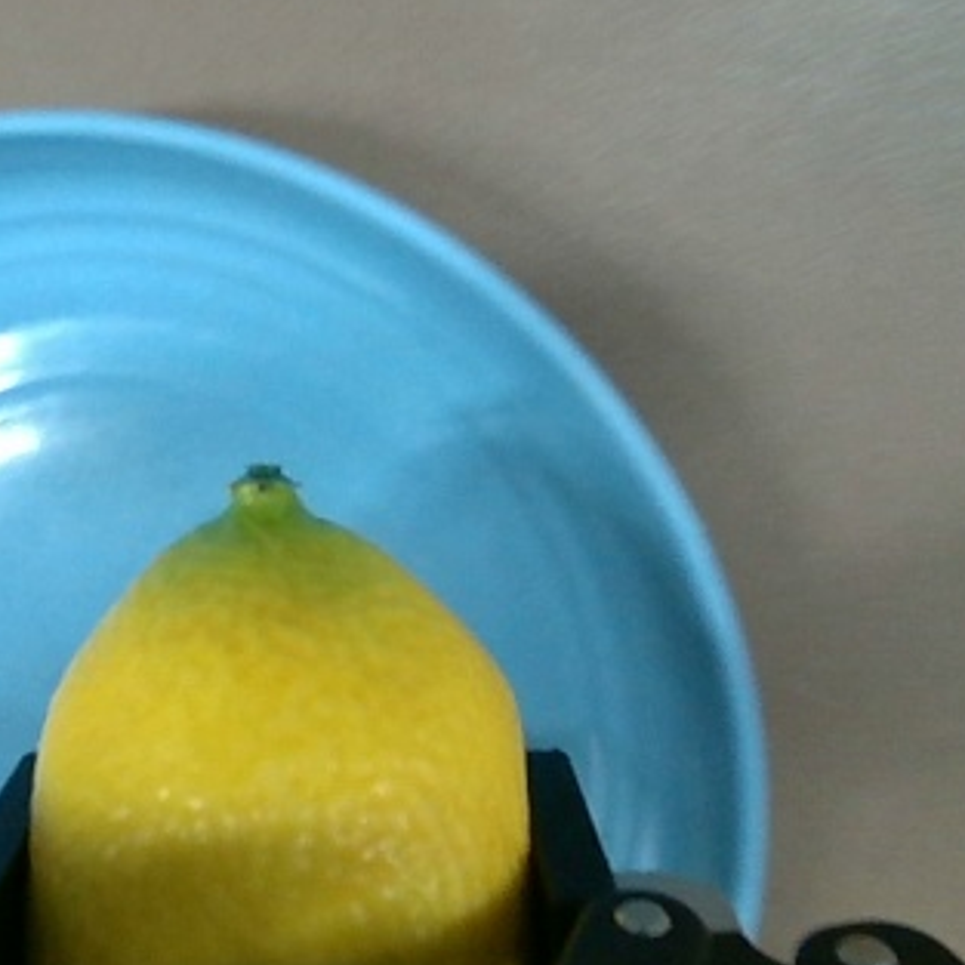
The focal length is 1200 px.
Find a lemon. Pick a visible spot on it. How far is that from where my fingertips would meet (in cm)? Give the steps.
Where the fingertips would meet: pixel (295, 797), depth ≈ 16.4 cm
Lemon: pixel (282, 827), depth ≈ 11.2 cm
Ahead = object depth - fingertip depth = 11.2 - 16.4 = -5.2 cm
Right of the fingertips ≈ 0.2 cm
Down from the fingertips ≈ -1.6 cm
Distance = sqrt(ahead^2 + right^2 + down^2) = sqrt((-5.2)^2 + 0.2^2 + (-1.6)^2) = 5.4 cm
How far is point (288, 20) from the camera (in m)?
0.183
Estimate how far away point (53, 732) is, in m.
0.129
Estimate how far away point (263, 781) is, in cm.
11.4
